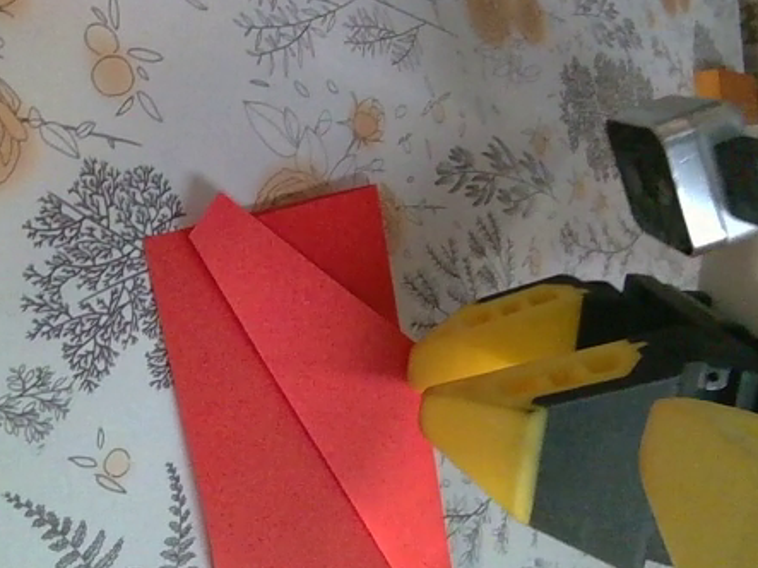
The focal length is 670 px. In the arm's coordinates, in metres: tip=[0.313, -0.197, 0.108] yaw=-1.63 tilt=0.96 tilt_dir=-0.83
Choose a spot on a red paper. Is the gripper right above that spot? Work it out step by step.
Red paper: at (298, 404)
Going straight down, the gripper lands at: (36, 392)
Error right in the picture ~ 0.082 m
Error up in the picture ~ -0.010 m
Picture right, in the arm's axes = (cos(yaw), sin(yaw)) = (cos(-1.63), sin(-1.63)) = (-0.059, -0.998)
Picture up, in the arm's axes = (-sin(yaw), cos(yaw)) = (0.998, -0.059)
Move = error right * picture right + error up * picture up = 0.082 * (-0.059, -0.998) + (-0.010) * (0.998, -0.059) = (-0.015, -0.081) m
Goal = tip + move = (0.313, -0.197) + (-0.015, -0.081) = (0.298, -0.278) m
Distance to move = sqrt((-0.015)**2 + (-0.081)**2) = 0.082 m
Lined up (within 0.02 m)? 0.082 >= 0.02, so no
